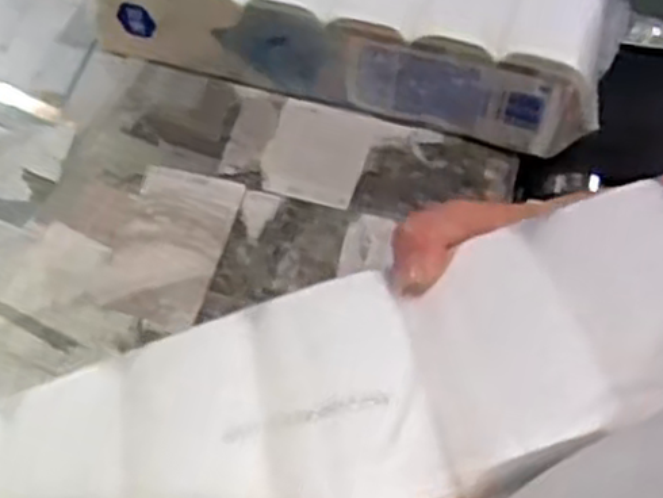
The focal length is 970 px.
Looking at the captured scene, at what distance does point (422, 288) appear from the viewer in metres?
0.41

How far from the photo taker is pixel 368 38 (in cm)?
70.3

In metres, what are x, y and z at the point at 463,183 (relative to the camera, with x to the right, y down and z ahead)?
(0.096, -0.048, 0.725)

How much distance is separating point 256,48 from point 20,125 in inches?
7.70

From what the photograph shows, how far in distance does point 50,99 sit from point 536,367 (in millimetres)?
538

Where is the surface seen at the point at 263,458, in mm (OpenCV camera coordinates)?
(-25, 77, 354)

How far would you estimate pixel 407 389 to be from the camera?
14.32 inches

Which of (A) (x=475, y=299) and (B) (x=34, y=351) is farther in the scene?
(B) (x=34, y=351)

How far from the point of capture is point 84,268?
0.68m

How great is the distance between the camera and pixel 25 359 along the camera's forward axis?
24.82 inches

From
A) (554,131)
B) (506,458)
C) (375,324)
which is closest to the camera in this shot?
(506,458)

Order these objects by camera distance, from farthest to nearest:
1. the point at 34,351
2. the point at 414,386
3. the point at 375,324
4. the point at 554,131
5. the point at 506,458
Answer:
the point at 554,131, the point at 34,351, the point at 375,324, the point at 414,386, the point at 506,458

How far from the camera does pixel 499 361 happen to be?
0.37 m

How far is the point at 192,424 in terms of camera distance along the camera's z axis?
38.2 centimetres

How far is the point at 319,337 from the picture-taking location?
403 mm

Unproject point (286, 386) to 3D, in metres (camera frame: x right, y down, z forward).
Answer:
(-0.018, 0.054, 0.382)

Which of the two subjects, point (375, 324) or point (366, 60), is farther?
point (366, 60)

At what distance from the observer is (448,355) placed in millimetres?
376

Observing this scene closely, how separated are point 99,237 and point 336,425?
0.38 metres

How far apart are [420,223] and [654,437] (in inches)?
6.67

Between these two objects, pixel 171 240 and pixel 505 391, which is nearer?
pixel 505 391

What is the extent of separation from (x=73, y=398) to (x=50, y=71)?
0.43m

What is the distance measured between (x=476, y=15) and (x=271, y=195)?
19.2cm
